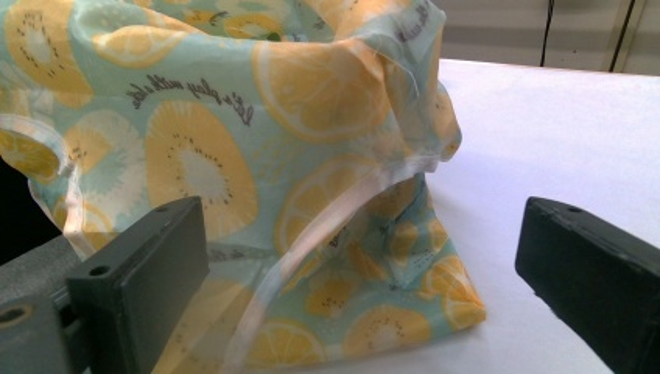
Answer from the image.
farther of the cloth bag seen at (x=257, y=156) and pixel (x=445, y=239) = Pixel (x=445, y=239)
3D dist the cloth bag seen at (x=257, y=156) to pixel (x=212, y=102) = 0.023 meters
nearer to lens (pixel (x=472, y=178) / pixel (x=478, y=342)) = Pixel (x=478, y=342)
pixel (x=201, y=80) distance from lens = 0.108 meters
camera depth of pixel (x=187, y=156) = 0.123 meters
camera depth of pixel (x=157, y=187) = 0.127 meters
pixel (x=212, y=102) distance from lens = 0.112 meters
